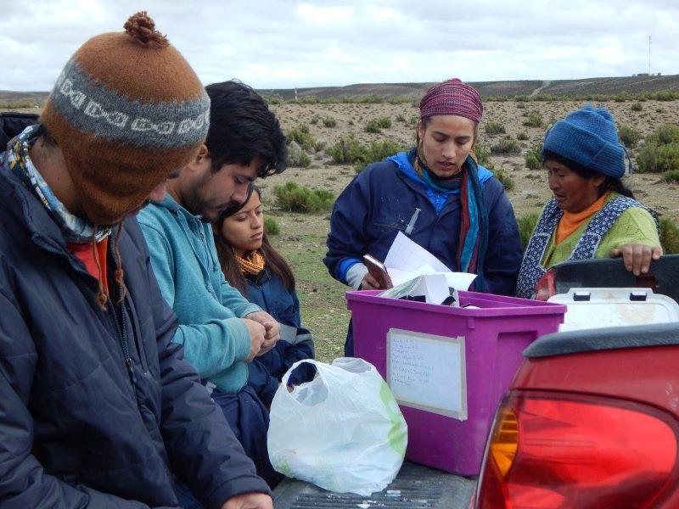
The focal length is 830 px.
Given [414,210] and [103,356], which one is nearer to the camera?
[103,356]

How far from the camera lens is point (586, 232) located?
11.2ft

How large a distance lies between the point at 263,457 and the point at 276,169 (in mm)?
1031

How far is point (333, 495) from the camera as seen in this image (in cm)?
268

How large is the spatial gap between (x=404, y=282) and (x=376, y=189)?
100cm

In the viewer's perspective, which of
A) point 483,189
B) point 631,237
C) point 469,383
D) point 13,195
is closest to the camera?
point 13,195

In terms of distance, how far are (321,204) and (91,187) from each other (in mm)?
12098

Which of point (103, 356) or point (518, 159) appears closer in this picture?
point (103, 356)

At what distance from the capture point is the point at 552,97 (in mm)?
48875

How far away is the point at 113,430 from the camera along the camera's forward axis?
5.76 feet

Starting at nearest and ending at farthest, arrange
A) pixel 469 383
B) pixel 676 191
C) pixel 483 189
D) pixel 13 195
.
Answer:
pixel 13 195
pixel 469 383
pixel 483 189
pixel 676 191

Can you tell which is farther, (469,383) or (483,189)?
(483,189)

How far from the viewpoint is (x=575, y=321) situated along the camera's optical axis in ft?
9.07

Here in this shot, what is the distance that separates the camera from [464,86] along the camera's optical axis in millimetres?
3631

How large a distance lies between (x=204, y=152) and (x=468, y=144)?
4.23ft

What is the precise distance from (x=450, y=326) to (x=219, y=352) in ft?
2.39

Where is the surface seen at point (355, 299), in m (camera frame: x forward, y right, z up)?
(2.87, 0.05, -0.15)

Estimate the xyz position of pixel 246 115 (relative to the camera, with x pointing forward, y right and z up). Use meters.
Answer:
(2.86, -0.32, 0.48)

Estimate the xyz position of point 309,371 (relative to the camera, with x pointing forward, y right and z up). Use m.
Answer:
(3.54, -0.13, -0.50)

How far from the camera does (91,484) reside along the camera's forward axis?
5.86ft

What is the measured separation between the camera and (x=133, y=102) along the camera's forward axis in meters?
1.75

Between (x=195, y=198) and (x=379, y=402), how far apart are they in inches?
36.7

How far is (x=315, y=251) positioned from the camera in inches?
400
